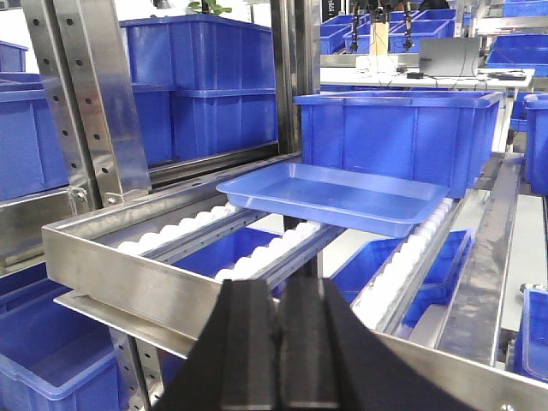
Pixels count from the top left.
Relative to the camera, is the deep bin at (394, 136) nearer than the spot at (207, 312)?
No

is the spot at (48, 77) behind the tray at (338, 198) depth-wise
No

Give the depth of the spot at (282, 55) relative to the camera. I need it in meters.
0.993 meters

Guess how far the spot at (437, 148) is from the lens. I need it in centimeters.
72.4 centimeters

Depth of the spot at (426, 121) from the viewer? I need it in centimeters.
71.5 centimeters

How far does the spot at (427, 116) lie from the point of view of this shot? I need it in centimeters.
71.2 centimeters

